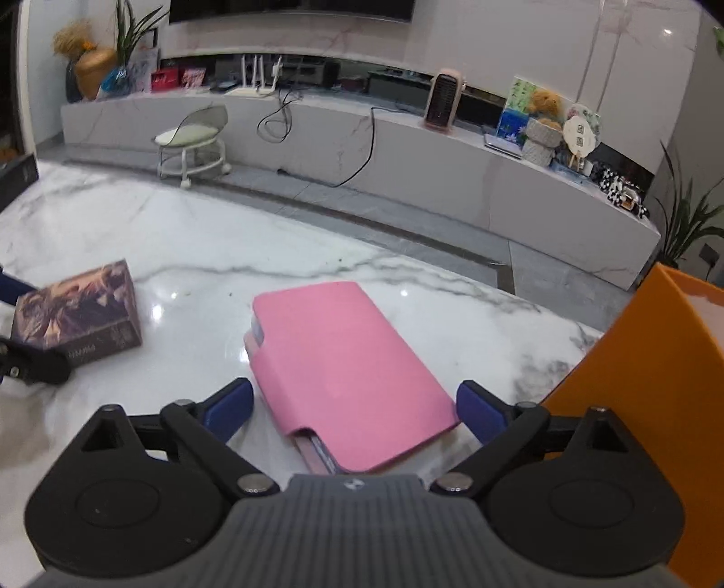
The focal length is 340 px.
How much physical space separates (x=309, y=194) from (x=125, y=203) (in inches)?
38.19

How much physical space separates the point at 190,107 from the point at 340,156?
2.512 feet

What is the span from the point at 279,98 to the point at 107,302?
1252 millimetres

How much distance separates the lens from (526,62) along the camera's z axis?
935mm

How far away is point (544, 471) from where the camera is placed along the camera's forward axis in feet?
0.181

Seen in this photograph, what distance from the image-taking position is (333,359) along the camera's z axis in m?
0.137

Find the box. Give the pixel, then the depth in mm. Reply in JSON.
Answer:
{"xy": [76, 316], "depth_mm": 140}

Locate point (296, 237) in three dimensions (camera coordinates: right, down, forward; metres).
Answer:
(-0.047, -0.054, 0.263)

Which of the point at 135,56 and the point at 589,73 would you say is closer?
the point at 589,73

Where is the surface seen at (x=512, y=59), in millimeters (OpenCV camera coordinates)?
(602, -945, 948)

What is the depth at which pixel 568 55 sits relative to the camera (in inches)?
33.18

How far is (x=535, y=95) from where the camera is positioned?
3.155 feet

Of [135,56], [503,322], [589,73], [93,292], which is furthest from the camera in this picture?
[135,56]

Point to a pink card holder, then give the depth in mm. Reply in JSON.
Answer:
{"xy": [343, 370], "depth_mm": 135}

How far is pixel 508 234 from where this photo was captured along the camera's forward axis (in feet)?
3.859

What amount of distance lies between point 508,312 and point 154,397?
238 millimetres

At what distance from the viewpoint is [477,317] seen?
22.7 centimetres

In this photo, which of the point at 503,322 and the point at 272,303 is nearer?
the point at 272,303

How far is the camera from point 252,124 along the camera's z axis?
46.81 inches

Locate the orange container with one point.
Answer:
(655,407)
